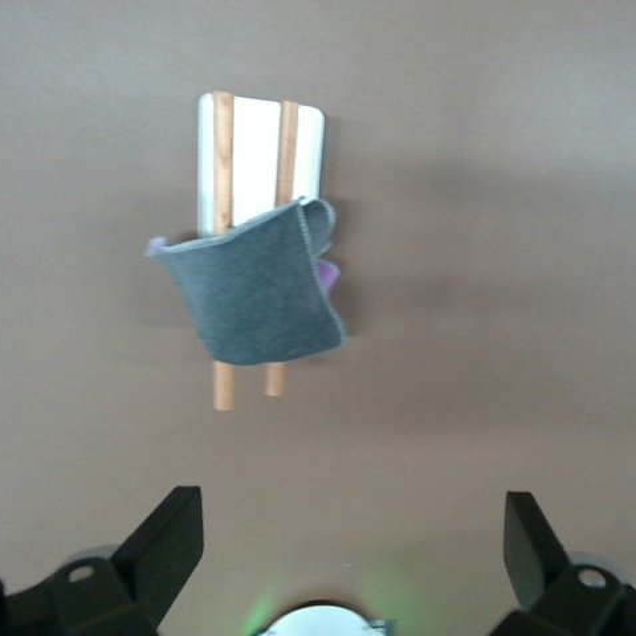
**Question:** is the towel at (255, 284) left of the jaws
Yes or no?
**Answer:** yes

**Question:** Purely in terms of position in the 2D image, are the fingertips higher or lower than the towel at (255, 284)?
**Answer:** lower

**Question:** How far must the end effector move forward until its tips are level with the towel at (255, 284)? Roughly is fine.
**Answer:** 22 cm

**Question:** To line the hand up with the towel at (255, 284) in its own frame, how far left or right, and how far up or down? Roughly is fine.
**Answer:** 9 cm to the left, then 7 cm up

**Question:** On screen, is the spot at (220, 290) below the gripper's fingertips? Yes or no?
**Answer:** no

